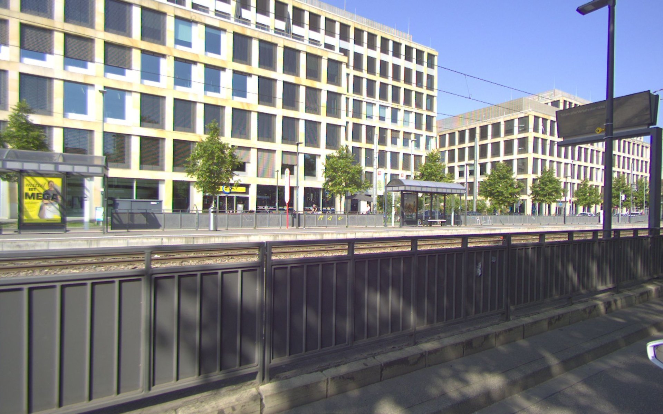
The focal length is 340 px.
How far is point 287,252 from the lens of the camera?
37.3 ft

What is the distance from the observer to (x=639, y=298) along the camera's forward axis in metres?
5.48

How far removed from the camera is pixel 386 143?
58.9 metres

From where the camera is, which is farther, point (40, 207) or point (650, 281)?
point (40, 207)

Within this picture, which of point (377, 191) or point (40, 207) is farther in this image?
point (377, 191)

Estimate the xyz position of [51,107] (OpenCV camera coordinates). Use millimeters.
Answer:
(-22652, -7872, 27316)

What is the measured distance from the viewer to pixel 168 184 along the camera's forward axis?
31742mm

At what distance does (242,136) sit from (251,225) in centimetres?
2039

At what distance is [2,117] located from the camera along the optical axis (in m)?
25.7

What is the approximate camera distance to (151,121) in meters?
31.2

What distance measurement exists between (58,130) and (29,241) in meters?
23.4

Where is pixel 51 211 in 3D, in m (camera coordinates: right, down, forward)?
(-11.11, 0.07, 13.36)

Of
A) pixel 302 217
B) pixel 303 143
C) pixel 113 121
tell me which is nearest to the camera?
pixel 302 217

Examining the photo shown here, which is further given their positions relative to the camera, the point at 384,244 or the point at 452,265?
the point at 384,244

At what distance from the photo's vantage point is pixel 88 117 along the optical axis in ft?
94.6

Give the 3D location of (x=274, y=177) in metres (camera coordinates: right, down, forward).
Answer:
(-6.49, -3.36, 37.09)

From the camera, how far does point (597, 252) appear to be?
5.06m

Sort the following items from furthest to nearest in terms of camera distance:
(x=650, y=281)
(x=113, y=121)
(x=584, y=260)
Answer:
1. (x=113, y=121)
2. (x=650, y=281)
3. (x=584, y=260)

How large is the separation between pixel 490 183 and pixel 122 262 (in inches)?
1830

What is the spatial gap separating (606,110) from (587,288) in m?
3.90

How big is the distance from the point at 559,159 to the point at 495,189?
31959 mm

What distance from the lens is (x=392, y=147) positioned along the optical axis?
2346 inches

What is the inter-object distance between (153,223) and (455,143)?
236ft
